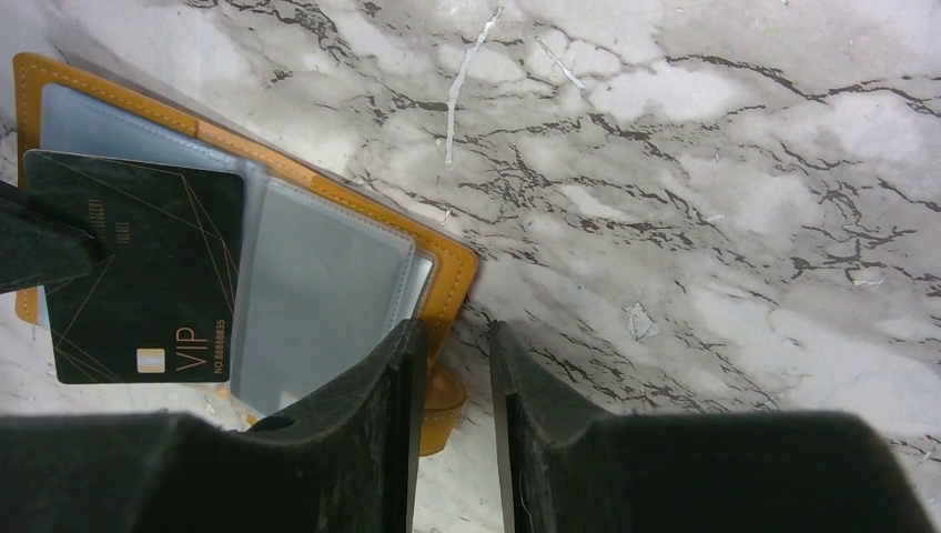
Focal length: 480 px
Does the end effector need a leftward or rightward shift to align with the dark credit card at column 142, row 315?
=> Left
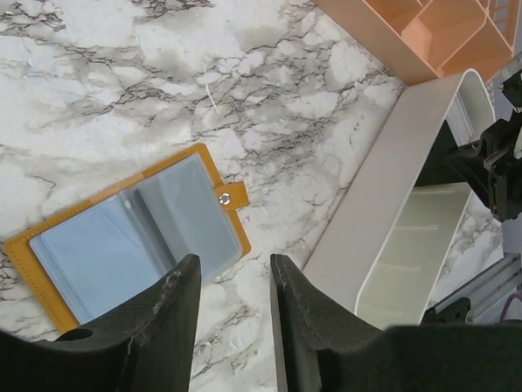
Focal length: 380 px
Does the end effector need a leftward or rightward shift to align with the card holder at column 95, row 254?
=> Left
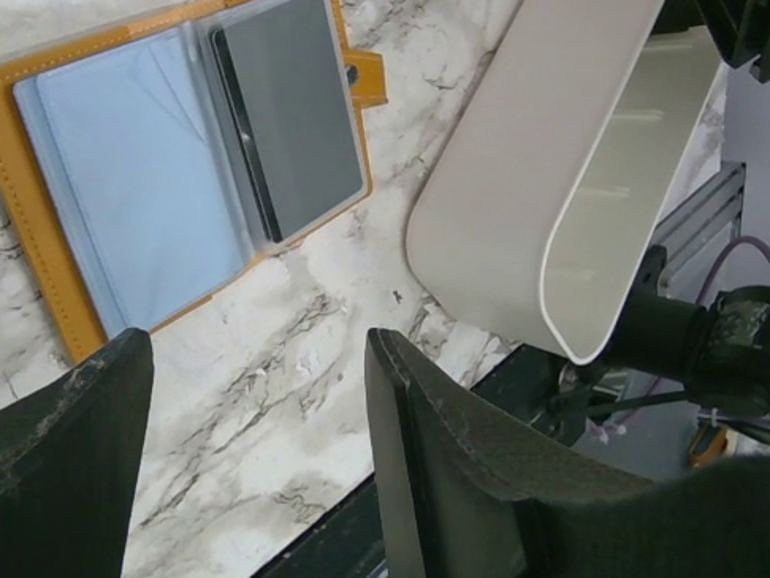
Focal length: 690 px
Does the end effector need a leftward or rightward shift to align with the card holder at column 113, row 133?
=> Left
